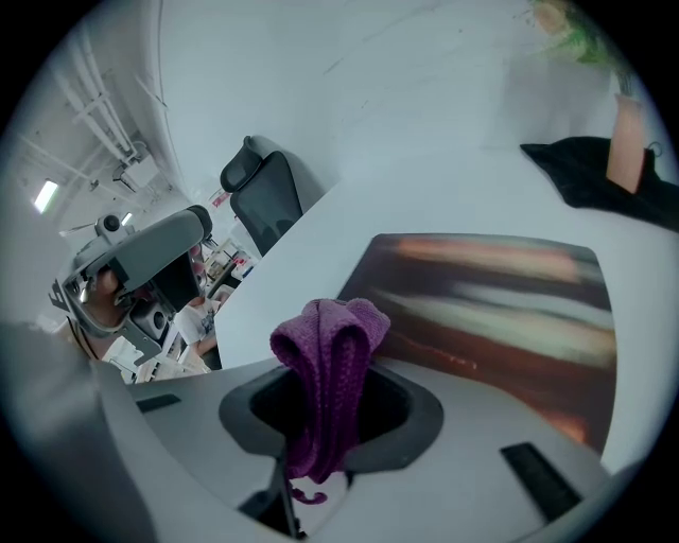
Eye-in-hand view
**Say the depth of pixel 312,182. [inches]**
24.8 in or so.

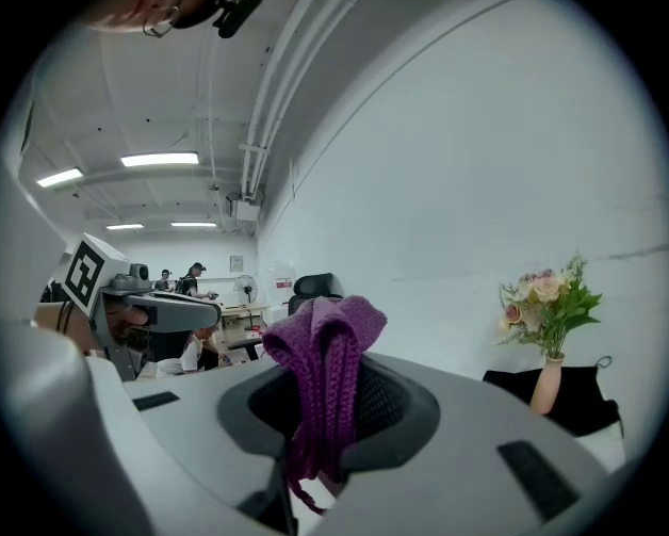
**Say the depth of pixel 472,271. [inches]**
15.6 in or so.

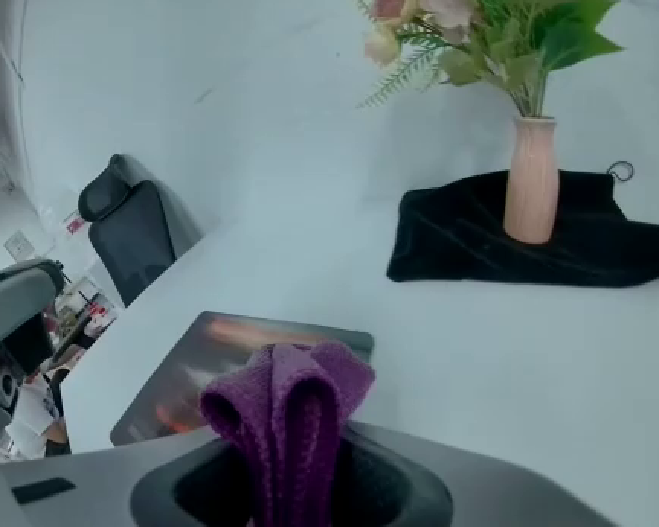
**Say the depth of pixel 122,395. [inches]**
7.9 in or so.

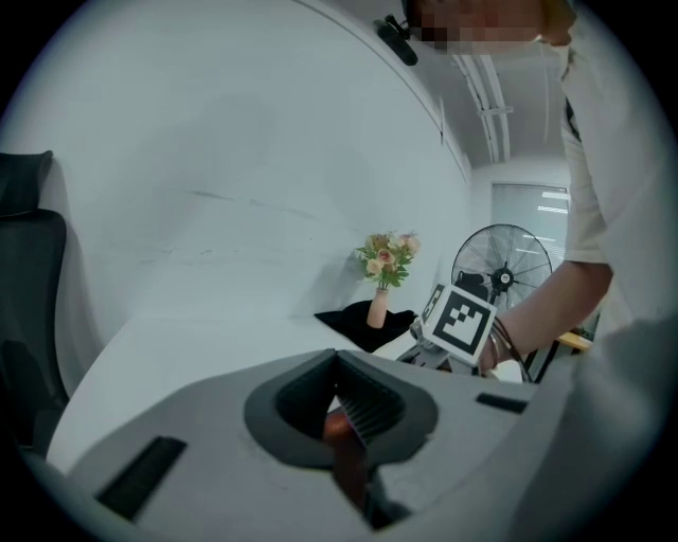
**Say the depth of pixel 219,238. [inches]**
12.6 in or so.

